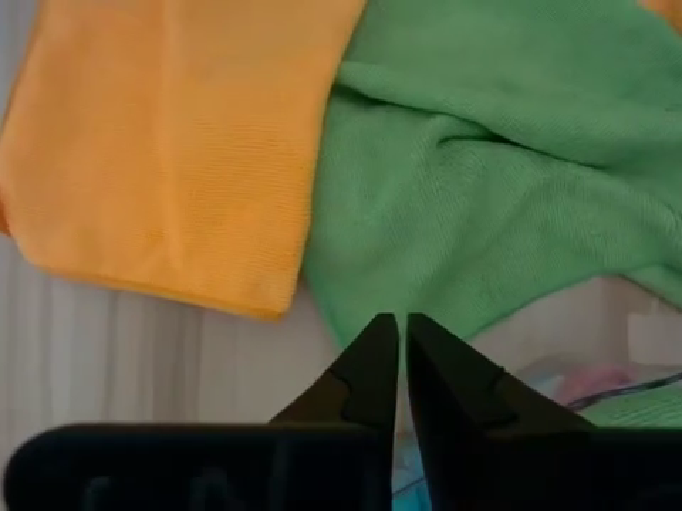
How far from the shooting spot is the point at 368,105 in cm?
23.6

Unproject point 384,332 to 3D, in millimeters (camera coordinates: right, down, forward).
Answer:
(9, 16, 92)

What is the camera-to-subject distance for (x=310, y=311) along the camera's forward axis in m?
0.265

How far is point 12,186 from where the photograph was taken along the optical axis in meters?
0.236

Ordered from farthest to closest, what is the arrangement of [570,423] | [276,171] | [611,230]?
[611,230], [276,171], [570,423]

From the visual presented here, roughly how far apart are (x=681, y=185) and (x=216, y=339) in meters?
0.276

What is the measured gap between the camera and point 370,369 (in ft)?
0.244

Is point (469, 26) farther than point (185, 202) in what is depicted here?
Yes

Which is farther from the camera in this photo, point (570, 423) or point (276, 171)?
point (276, 171)

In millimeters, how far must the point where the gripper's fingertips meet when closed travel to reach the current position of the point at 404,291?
138

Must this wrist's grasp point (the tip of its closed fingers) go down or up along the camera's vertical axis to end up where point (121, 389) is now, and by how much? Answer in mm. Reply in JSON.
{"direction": "down", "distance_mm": 55}

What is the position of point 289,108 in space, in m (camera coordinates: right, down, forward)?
(-0.025, -0.072, 0.227)

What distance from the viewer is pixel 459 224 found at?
23.3cm

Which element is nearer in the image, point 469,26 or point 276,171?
point 276,171

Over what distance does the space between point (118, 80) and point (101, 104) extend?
1.5 cm

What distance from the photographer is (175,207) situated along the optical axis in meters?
0.234

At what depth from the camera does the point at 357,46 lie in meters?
0.254

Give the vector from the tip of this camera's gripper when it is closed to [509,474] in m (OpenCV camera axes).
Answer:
(0.003, 0.005, -0.057)

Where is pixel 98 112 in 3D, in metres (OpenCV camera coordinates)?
(-0.124, -0.073, 0.243)

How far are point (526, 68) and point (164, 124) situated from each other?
0.669 ft

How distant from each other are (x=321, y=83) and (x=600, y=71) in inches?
6.68

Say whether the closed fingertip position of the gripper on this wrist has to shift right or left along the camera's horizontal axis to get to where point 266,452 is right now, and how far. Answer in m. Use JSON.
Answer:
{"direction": "left", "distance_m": 0.022}

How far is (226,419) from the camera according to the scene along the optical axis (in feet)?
0.857

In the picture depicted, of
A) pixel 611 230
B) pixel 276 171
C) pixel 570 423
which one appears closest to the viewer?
pixel 570 423

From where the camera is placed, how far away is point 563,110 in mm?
234

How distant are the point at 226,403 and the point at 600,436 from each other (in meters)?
0.251
